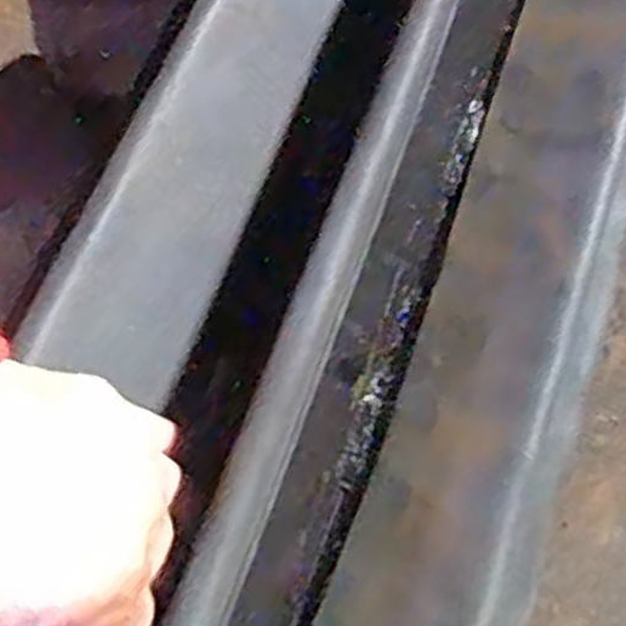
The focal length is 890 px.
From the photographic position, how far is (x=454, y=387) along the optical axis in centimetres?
31.7

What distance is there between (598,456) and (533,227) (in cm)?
31.4

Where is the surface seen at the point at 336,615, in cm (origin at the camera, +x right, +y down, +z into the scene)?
(1.0, 9.5, 31.2)

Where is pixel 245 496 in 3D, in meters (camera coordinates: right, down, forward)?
(-0.017, 0.048, 0.264)

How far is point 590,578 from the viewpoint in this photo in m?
0.568

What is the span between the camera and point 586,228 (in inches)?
11.95

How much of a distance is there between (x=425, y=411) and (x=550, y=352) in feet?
0.168

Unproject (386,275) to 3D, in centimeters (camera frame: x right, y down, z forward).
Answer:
(2.8, -1.5, 34.4)

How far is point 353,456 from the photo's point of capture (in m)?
0.341

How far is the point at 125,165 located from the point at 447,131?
13.1 cm

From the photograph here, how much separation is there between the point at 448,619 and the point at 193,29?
21.0 cm

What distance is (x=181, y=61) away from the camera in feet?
1.016

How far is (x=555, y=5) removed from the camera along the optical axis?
0.352 metres

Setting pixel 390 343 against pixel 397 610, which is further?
pixel 390 343

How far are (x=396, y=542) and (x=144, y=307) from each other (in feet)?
0.370

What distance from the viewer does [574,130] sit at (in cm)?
32.5

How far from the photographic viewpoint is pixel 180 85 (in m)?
0.313

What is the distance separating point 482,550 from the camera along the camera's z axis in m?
0.288

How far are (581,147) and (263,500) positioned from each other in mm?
166
